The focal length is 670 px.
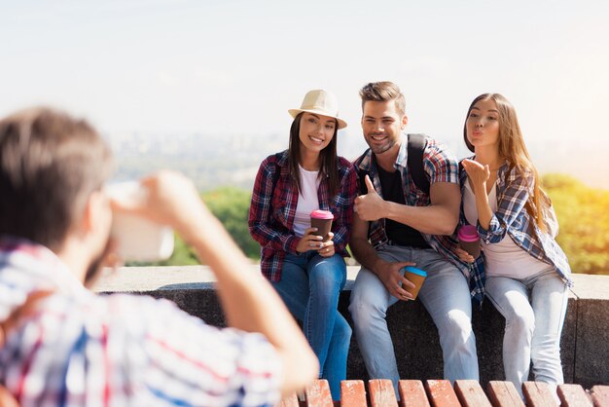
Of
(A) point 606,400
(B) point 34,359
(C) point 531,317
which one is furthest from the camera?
(C) point 531,317

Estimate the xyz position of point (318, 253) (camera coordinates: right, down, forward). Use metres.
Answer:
(0.08, 0.28, 3.81)

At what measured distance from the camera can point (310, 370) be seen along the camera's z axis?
3.92 ft

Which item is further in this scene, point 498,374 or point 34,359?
point 498,374

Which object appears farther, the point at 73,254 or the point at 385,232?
the point at 385,232

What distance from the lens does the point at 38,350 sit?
1.02 m

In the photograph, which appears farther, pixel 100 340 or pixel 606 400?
pixel 606 400

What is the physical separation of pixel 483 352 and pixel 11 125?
3.58 metres

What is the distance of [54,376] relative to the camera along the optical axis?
1019 mm

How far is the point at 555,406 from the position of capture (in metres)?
2.52

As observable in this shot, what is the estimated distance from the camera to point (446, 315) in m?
3.60

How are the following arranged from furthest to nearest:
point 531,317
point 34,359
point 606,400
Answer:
point 531,317
point 606,400
point 34,359

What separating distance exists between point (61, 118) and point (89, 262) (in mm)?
247

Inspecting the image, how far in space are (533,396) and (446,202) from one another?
140 centimetres

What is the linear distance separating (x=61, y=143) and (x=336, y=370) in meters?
2.80

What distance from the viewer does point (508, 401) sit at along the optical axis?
254 cm

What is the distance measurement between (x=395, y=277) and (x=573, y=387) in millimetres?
1204

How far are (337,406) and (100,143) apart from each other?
1747mm

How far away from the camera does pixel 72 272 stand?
3.63 ft

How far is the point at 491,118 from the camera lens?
382cm

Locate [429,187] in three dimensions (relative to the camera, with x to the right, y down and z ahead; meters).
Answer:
(0.73, -0.09, 3.90)

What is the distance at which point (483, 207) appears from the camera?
3602mm

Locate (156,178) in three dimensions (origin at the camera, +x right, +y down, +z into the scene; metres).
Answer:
(-0.25, -0.04, 1.11)
